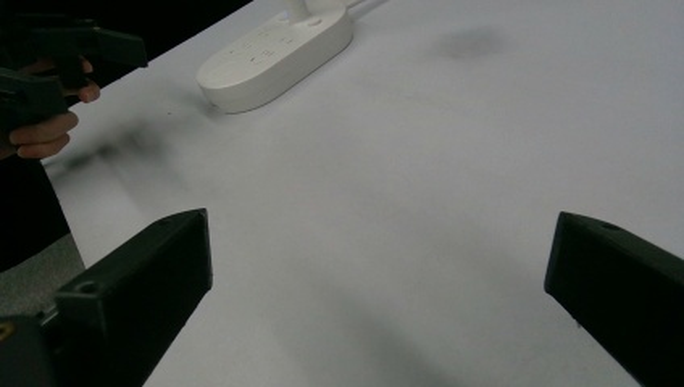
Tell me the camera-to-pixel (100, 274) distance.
0.063 meters
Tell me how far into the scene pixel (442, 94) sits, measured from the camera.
0.275 meters
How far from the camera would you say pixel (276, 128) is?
0.306 meters
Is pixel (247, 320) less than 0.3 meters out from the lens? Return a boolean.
true
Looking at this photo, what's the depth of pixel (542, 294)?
0.158 meters
